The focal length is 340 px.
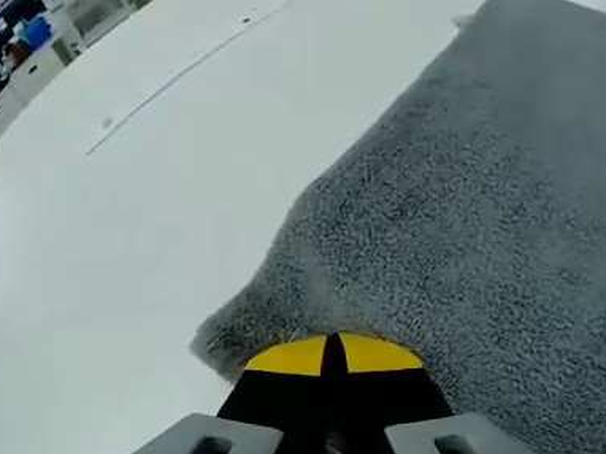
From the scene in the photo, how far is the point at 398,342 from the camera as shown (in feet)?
0.360

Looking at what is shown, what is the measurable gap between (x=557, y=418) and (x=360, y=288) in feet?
0.300

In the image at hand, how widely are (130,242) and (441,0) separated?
339mm

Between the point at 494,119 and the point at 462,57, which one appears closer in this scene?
the point at 494,119

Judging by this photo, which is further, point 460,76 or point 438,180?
point 460,76

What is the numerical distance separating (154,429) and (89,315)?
0.295 ft

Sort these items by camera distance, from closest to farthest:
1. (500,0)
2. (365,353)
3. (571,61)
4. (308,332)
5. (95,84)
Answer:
(365,353) < (308,332) < (571,61) < (500,0) < (95,84)

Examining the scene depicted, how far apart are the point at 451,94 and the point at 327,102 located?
0.274 ft

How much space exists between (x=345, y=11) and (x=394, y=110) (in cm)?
19.2

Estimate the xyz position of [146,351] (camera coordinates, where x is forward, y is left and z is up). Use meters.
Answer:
(0.155, 0.083, -0.067)

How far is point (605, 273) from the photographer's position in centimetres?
9.2

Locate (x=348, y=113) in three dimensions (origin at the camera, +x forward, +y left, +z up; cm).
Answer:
(19.8, -2.7, 7.0)

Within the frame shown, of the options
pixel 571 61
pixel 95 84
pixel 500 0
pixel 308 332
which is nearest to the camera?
pixel 308 332

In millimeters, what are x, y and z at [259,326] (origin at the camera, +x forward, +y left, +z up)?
(128, 18, -39)

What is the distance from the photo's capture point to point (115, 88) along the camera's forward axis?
0.373 m

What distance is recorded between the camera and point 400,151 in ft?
0.496

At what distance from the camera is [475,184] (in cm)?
13.0

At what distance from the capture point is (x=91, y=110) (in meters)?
0.365

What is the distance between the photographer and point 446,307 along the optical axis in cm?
11.1

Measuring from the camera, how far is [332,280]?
132mm

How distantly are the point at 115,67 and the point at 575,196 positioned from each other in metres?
0.583

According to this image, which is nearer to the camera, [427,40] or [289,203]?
[289,203]

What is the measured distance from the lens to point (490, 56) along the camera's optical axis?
16.1 centimetres
